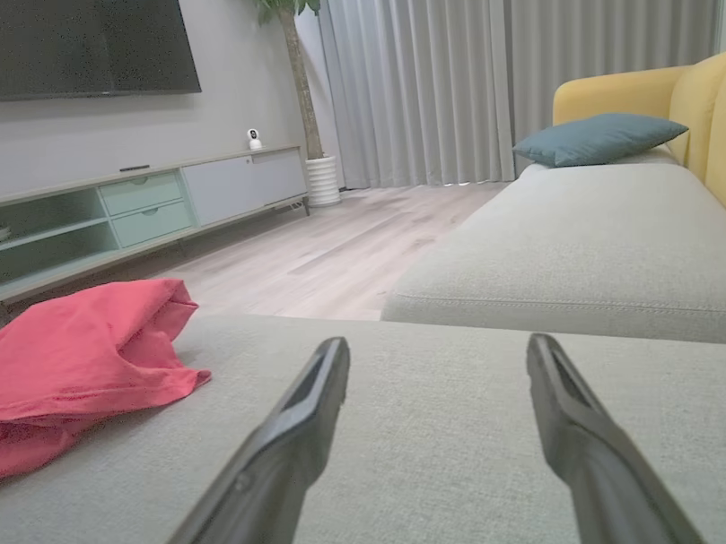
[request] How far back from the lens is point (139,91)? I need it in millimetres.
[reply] Approximately 2645 mm.
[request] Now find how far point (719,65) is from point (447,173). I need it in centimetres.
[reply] Estimated: 271 cm.
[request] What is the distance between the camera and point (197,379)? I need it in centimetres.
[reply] The depth is 41 cm.
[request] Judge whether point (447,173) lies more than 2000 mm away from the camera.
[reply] Yes
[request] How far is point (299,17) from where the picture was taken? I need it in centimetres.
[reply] Point (299,17) sits about 379 cm away.
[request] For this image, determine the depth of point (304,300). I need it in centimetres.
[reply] Somewhere near 169 cm.
